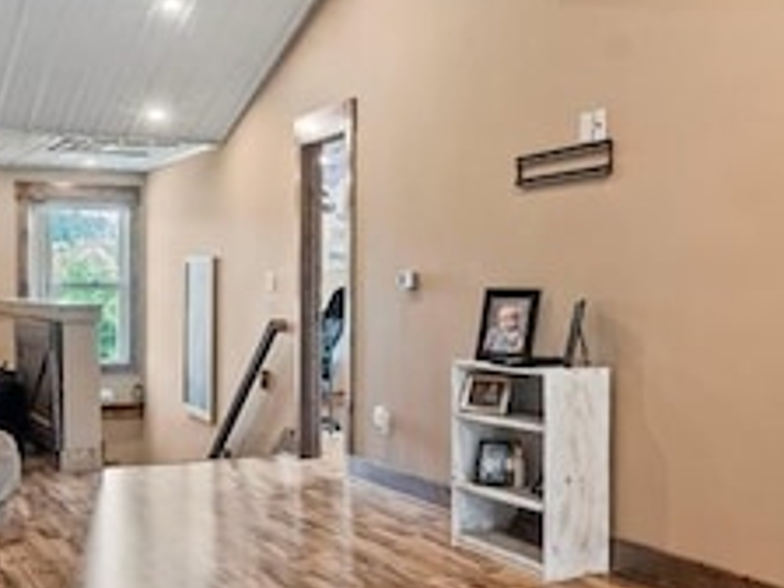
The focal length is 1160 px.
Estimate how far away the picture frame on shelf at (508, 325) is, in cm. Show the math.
Edges: (506, 287), (506, 364)
Real size ≈ 33.0 cm
Size in pixels = 364 - 287 = 77 px
Depth = focal length · real size / size in pixels = 1160 · 33.0 / 77 = 497.1 cm
